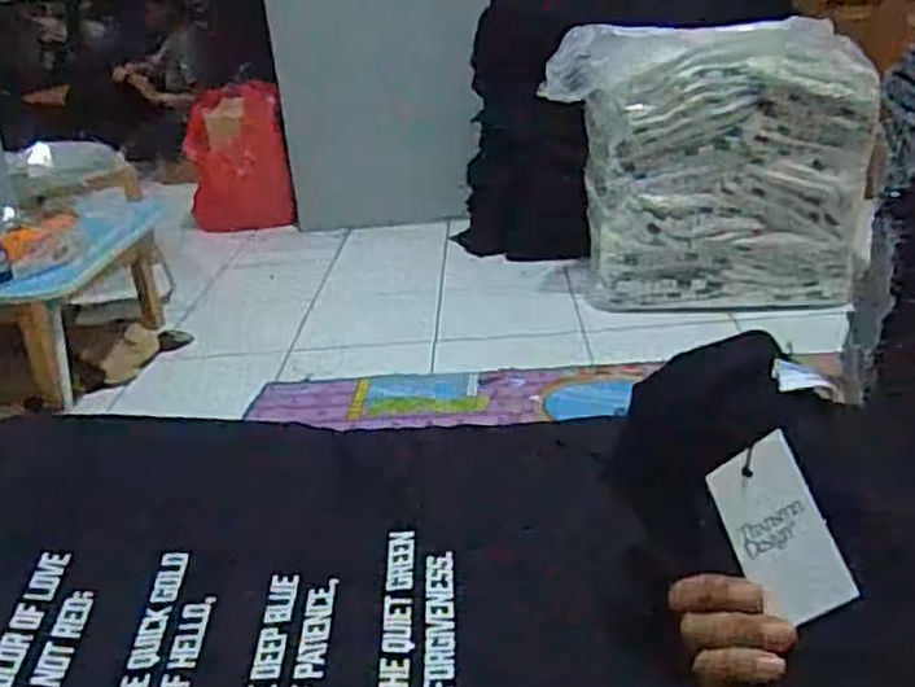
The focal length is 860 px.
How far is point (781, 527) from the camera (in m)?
0.38
